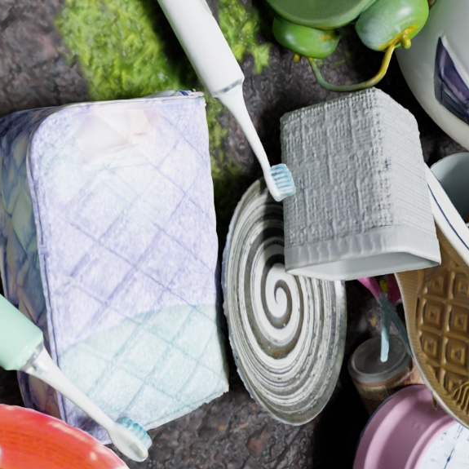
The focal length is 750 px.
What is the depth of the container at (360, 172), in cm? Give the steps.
Endpoints: (360, 91), (360, 277)
True size ≈ 13.2 cm
Size in pixels = 277 - 91 = 186 px
Distance = focal length · true size / size in pixels = 750 · 13.2 / 186 = 53.2 cm
